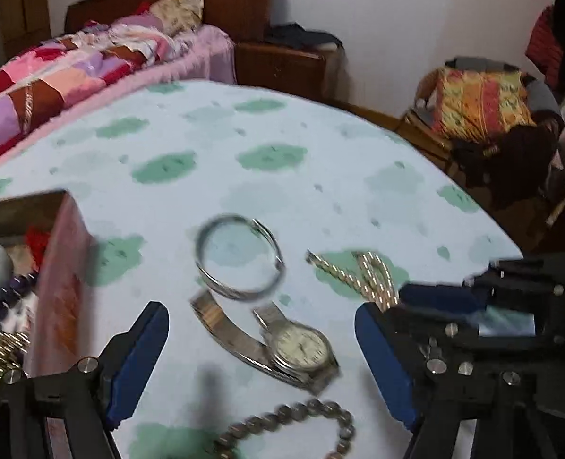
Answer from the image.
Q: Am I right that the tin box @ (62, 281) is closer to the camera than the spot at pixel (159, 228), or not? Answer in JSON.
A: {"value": true}
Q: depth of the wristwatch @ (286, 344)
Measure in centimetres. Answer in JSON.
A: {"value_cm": 14.5}
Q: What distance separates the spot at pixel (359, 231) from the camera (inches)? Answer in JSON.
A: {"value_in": 8.9}
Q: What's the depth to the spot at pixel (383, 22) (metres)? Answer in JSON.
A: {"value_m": 1.338}
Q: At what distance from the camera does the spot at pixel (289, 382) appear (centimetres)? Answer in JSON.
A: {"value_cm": 14.2}
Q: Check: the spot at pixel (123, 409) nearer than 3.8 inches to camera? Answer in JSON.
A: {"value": true}
